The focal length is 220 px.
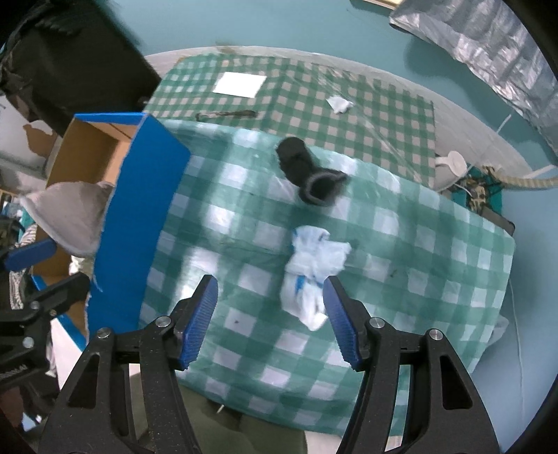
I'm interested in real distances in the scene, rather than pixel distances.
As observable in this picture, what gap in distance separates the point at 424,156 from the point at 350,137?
267 mm

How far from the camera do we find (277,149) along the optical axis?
0.807 feet

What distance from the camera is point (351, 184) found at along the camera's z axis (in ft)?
0.834

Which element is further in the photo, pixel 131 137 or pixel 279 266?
pixel 131 137

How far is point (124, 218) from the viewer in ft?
0.658

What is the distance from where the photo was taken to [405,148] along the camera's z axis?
0.572 m

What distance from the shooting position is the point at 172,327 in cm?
7.3

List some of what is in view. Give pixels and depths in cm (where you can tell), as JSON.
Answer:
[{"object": "small crumpled tissue", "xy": [338, 103], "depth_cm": 61.2}, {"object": "black bag", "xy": [70, 59]}, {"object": "grey cloth", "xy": [66, 217]}, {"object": "white paper sheet", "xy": [241, 84], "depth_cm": 69.1}, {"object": "black rolled sock", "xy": [307, 171], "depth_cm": 23.2}]

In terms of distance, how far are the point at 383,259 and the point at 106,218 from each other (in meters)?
0.317

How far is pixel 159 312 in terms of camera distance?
269 mm

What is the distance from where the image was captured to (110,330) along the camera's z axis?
6.3 cm

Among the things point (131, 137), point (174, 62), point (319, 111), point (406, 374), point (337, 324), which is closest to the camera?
point (337, 324)

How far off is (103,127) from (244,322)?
1.271 feet

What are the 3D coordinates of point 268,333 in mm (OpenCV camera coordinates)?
(-2, 134, 246)

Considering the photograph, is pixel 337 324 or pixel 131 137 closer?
pixel 337 324

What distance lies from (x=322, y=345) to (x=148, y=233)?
0.267 metres

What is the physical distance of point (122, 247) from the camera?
0.208 meters

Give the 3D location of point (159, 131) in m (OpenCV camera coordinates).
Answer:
(-0.127, -0.107, 0.205)
